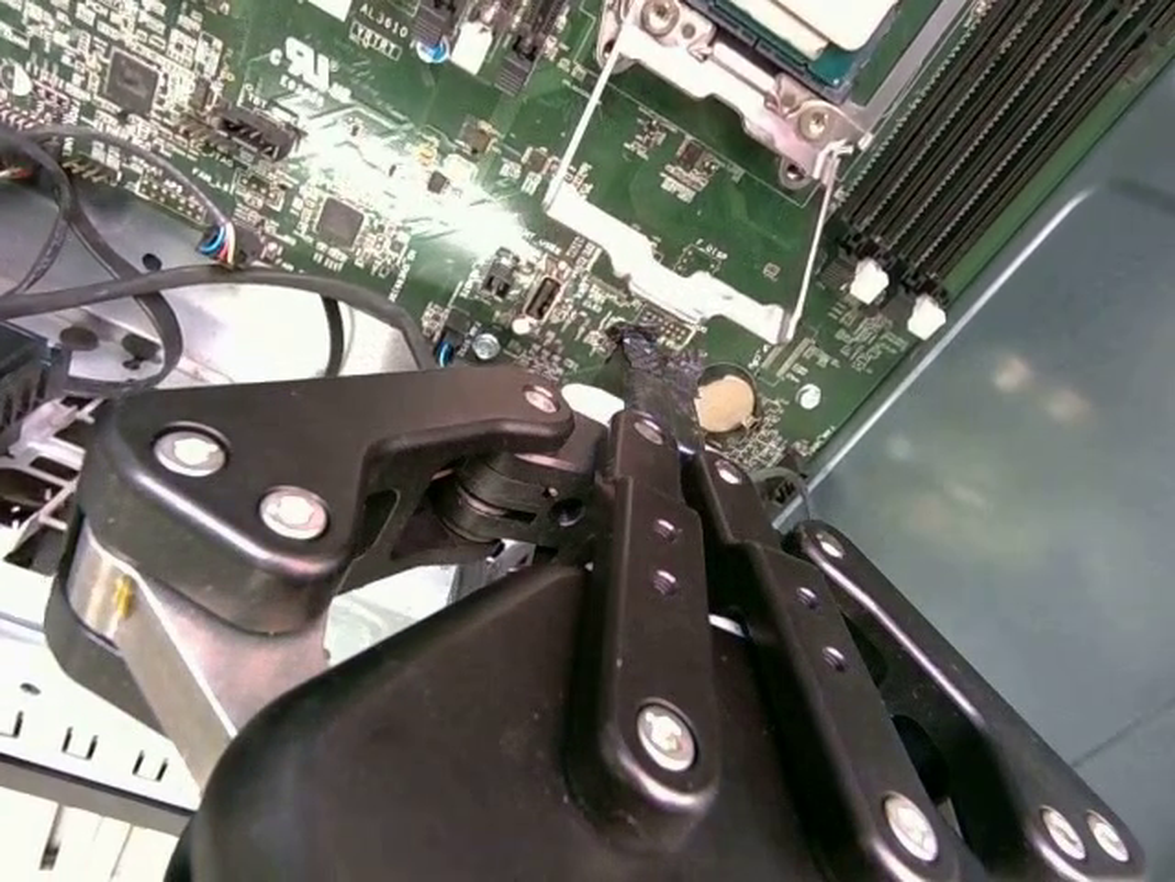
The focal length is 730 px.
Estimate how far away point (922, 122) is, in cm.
18.2
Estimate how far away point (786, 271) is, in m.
0.206
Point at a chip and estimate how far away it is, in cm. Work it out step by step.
Location: (340, 221)
Opposite edges: (320, 214), (359, 234)
Apparent span = sqrt((359 - 320)^2 + (234 - 214)^2) = 44 px
Real span ≈ 1.2 cm
Depth = focal length * real span / apparent span = 730 * 1.2 / 44 = 19.9 cm
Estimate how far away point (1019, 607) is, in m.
0.152
